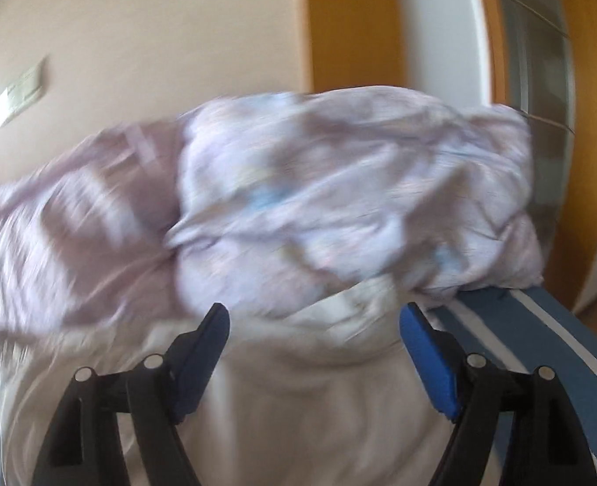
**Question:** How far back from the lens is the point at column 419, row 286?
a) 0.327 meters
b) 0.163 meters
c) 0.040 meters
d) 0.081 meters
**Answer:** a

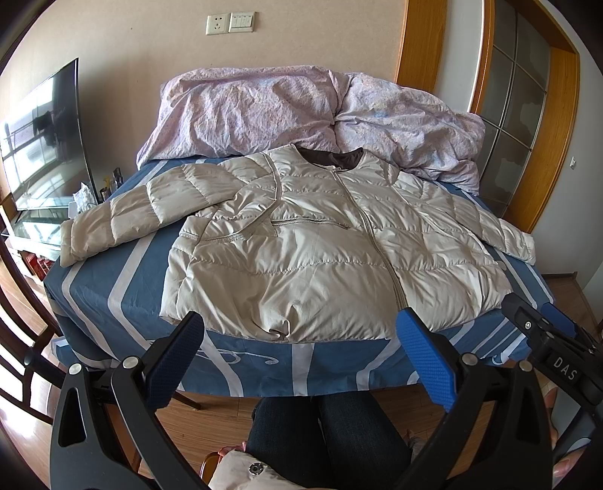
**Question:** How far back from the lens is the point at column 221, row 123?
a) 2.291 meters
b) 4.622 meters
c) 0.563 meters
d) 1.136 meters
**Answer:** c

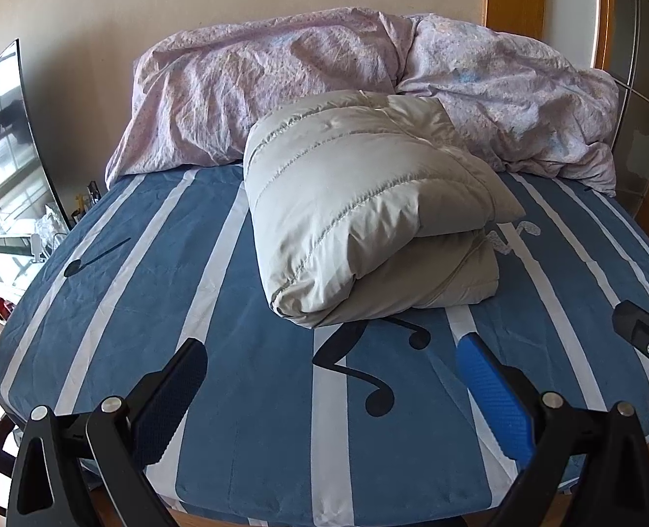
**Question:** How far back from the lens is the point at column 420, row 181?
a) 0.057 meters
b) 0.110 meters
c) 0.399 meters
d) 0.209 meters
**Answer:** d

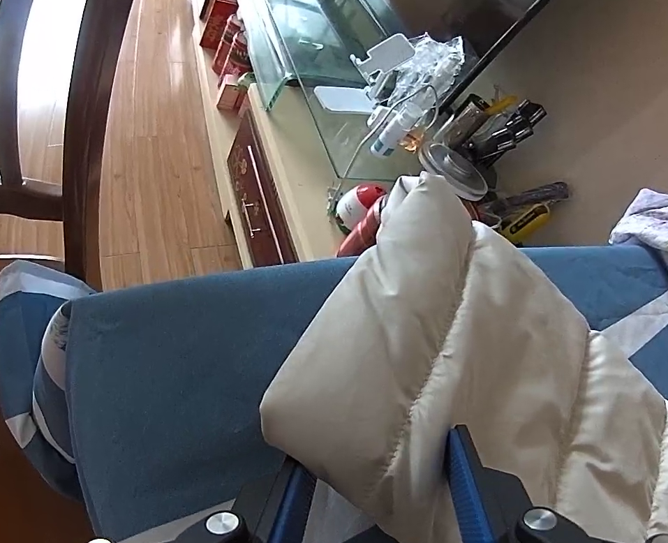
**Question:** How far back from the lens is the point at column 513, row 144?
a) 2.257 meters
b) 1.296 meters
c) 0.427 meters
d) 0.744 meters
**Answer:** d

